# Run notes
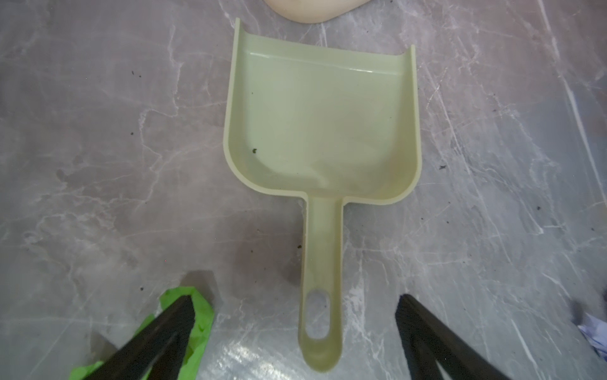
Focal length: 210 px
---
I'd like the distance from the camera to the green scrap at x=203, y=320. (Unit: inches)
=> 4.7 in
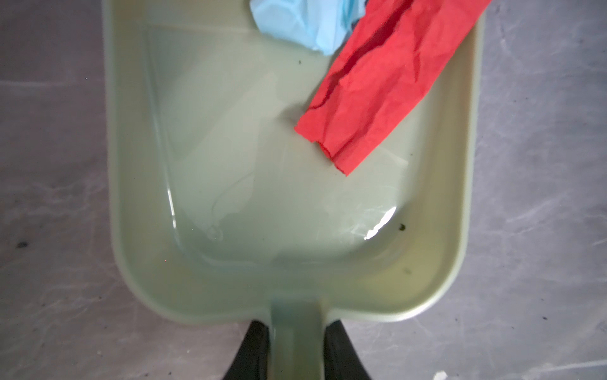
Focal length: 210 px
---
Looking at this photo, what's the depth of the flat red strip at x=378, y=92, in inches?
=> 3.2 in
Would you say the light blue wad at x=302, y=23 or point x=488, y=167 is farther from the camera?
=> point x=488, y=167
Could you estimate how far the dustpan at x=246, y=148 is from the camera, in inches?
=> 3.5 in
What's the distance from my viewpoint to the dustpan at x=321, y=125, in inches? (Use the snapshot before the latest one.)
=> 6.1 in
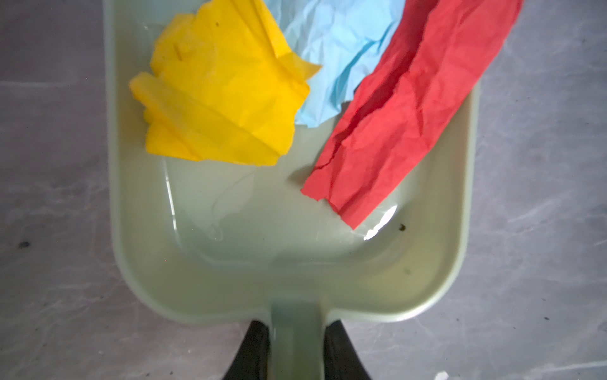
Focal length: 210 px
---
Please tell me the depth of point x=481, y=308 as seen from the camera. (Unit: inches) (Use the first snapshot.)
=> 5.8 in
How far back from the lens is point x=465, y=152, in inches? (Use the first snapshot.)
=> 6.4 in
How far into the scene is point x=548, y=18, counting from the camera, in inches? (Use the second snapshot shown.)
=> 3.6 in
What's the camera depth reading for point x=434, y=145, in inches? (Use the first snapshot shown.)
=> 6.3 in
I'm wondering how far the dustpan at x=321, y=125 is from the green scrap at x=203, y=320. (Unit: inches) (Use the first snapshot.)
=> 5.4 in
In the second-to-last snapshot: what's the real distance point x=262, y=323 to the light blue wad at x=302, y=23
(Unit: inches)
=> 4.0 in
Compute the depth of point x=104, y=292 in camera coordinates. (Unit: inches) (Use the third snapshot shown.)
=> 3.8 in
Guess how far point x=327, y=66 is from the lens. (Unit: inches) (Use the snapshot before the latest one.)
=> 3.4 in
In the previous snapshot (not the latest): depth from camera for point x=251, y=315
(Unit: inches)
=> 3.0 in
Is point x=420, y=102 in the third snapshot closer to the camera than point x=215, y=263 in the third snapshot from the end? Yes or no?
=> yes
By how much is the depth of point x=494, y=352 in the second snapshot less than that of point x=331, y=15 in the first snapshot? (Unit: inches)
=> 1.5 in
